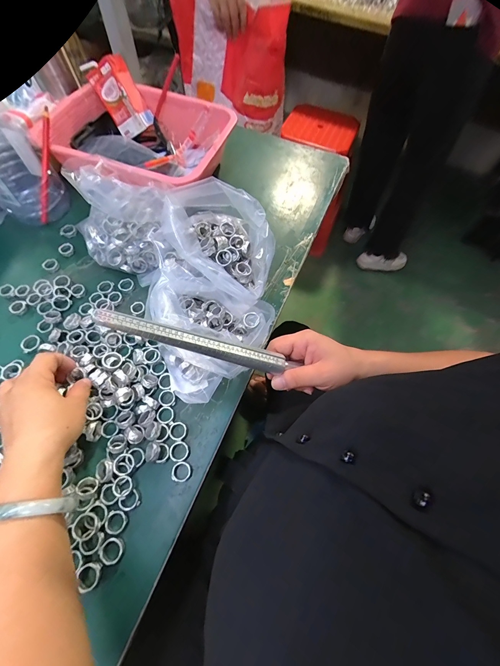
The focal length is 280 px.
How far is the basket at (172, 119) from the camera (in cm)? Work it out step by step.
Edges: (34, 123), (213, 172)
Real size ≈ 33.1 cm
Size in pixels = √((213 - 34)² + (172 - 123)²) = 186 px
Distance from the camera = focal length · real size / size in pixels = 280 · 33.1 / 186 = 49.8 cm
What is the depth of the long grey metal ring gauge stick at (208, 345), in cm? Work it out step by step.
Edges: (93, 312), (289, 368)
Real size ≈ 18.3 cm
Size in pixels = √((289 - 93)² + (368 - 312)²) = 204 px
Distance from the camera = focal length · real size / size in pixels = 280 · 18.3 / 204 = 25.1 cm
